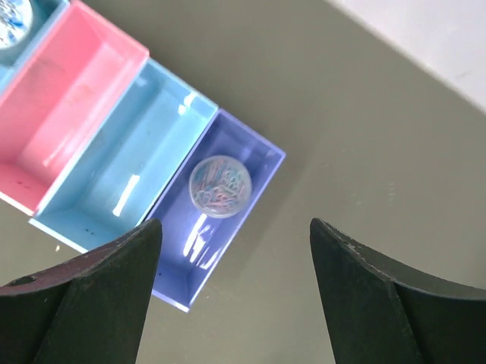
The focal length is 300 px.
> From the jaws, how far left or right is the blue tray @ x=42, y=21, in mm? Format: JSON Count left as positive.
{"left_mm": 162}
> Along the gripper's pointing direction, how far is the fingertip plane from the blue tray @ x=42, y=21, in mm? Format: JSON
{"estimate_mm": 180}
